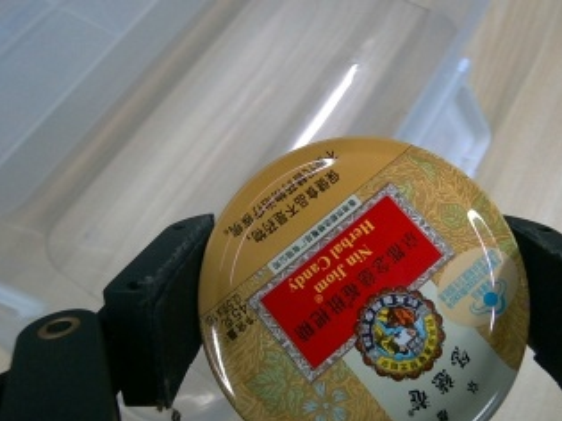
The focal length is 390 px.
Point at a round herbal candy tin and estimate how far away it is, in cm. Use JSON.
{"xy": [364, 304], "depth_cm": 7.5}
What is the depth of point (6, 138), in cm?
27.9
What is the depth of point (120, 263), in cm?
24.5
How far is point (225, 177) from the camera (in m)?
0.262
